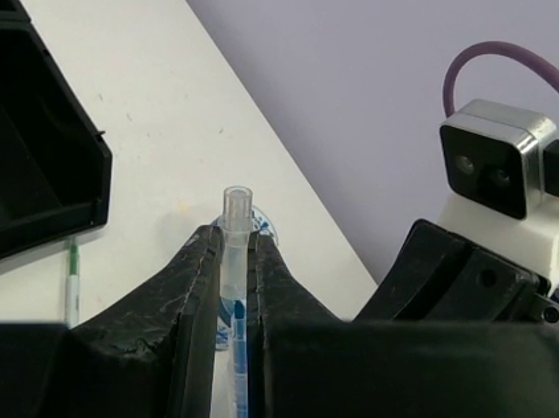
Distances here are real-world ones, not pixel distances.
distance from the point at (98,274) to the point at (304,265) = 29.1 cm
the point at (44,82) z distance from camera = 42.0 cm
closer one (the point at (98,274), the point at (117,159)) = the point at (98,274)
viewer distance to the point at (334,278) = 69.8 cm
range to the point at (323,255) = 70.8 cm
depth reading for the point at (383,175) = 76.8 cm
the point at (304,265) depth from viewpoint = 66.4 cm
